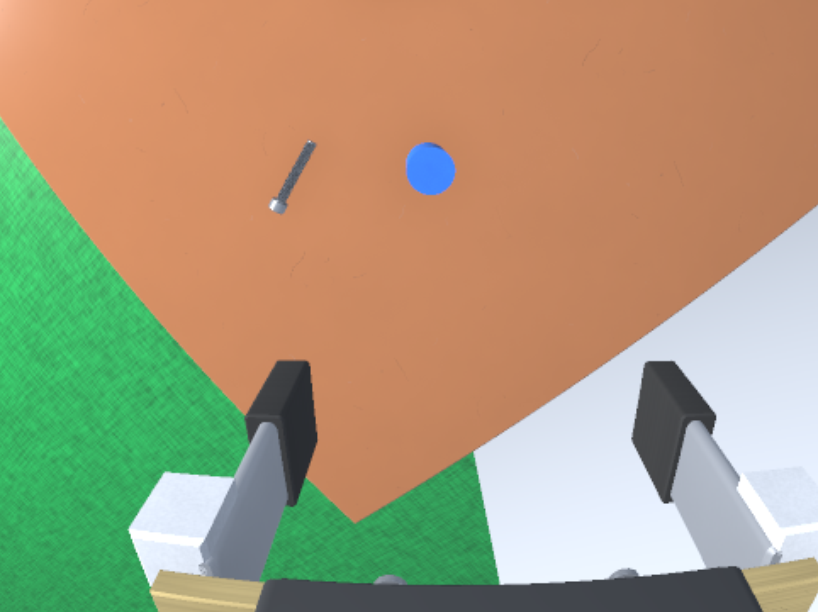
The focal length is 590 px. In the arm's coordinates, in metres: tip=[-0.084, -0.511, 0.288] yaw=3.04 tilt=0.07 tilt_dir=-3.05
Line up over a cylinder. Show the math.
Cylinder: pixel (430, 168)
Going straight down, the gripper lands at: (430, 214)
Gap right in the image ≈ -0.003 m
Gap up in the image ≈ 0.038 m
Image right, in the arm's axes = (cos(yaw), sin(yaw)) = (cos(3.04), sin(3.04)) = (-0.995, 0.101)
Image up, in the arm's axes = (-sin(yaw), cos(yaw)) = (-0.101, -0.995)
Move = gap right × image right + gap up × image up = -0.003 × (-0.995, 0.101) + 0.038 × (-0.101, -0.995) = (-0.001, -0.038) m
New position = tip + move = (-0.084, -0.511) + (-0.001, -0.038) = (-0.085, -0.549) m
Length of the move = √((-0.001)² + (-0.038)²) = 0.038 m
Already lined up (within 0.02 m)? 0.038 ≥ 0.02, so no
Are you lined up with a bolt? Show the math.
Bolt: pixel (292, 178)
Going straight down, the gripper lands at: (430, 214)
Gap right in the image ≈ -0.095 m
Gap up in the image ≈ 0.029 m
Image right, in the arm's axes = (cos(yaw), sin(yaw)) = (cos(3.04), sin(3.04)) = (-0.995, 0.101)
Image up, in the arm's axes = (-sin(yaw), cos(yaw)) = (-0.101, -0.995)
Move = gap right × image right + gap up × image up = -0.095 × (-0.995, 0.101) + 0.029 × (-0.101, -0.995) = (0.092, -0.038) m
New position = tip + move = (-0.084, -0.511) + (0.092, -0.038) = (0.008, -0.549) m
Length of the move = √(0.092² + (-0.038)²) = 0.100 m
Lined up (within 0.02 m)? 0.100 ≥ 0.02, so no
